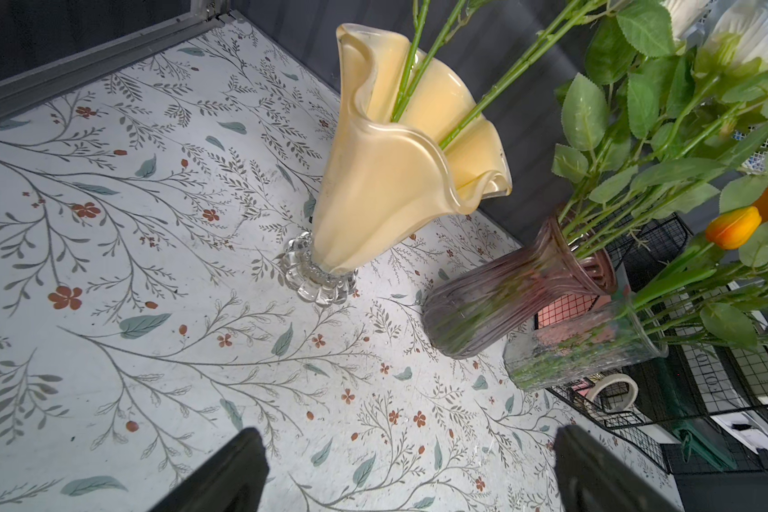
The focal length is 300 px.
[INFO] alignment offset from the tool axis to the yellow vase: 0.7 centimeters to the left, 4.6 centimeters up
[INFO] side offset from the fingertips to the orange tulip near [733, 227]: 34.7 centimeters to the right
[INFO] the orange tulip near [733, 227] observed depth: 32.2 centimeters
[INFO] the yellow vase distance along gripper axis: 13.7 centimeters
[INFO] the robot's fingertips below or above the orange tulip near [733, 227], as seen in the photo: below
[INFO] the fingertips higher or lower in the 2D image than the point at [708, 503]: higher
